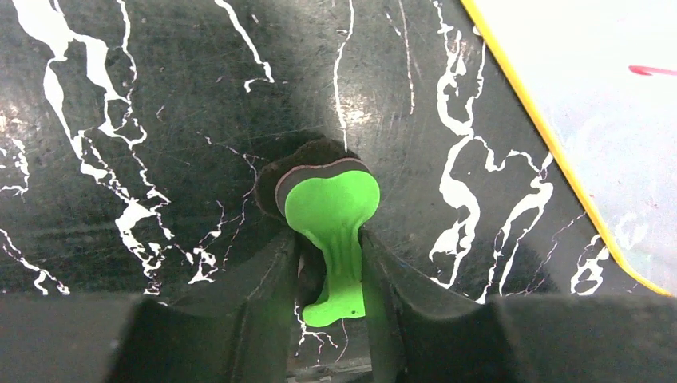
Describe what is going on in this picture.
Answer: A gripper's dark fingers reach in from the bottom edge around a green, bone-shaped object with a dark base, which looks like an eraser. It rests on a shiny black surface with white veins. At the upper right is part of a white board with a yellow edge and a red mark on it.
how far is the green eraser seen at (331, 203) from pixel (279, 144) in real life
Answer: 3.0 cm
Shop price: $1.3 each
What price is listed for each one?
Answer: The listed price is $1.3 each.
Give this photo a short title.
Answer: Gripper reaching for an eraser
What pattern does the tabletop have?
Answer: White marble-like veins on black
